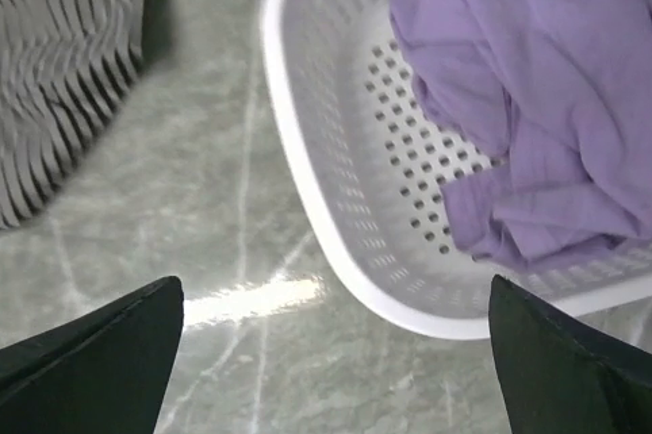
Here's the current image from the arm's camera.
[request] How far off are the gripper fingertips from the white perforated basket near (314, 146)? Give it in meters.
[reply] I estimate 0.149 m.
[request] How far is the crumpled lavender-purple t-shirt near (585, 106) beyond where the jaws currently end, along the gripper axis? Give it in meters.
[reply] Roughly 0.146 m ahead of the tips.
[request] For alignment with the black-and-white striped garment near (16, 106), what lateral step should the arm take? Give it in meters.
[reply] Best guess: 0.235 m to the left.
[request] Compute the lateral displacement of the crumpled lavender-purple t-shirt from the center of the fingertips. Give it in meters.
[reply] Around 0.127 m to the right.
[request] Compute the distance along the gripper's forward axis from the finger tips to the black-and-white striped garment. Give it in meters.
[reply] About 0.222 m.
